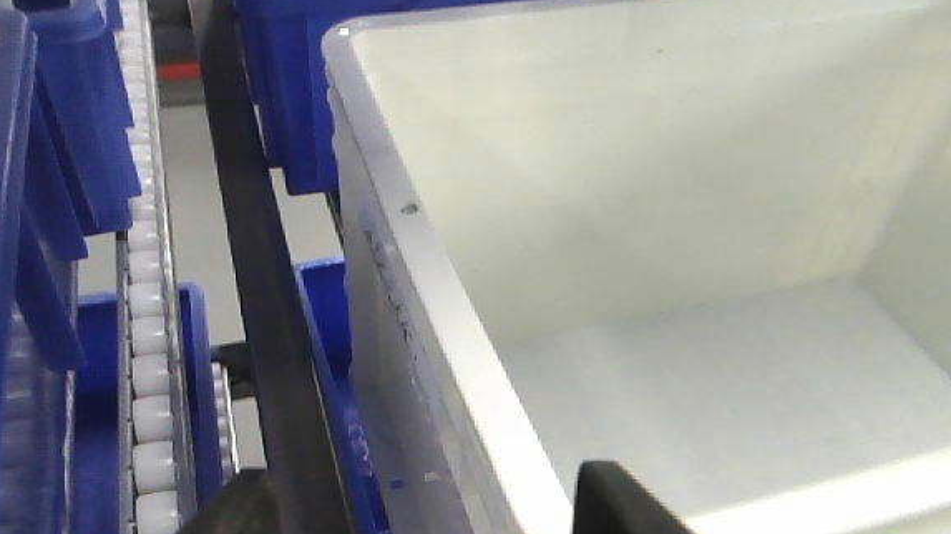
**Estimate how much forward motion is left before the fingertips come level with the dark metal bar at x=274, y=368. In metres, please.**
0.350 m

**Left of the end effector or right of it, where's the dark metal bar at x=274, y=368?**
Left

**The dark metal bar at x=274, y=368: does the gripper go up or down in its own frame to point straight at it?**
Down

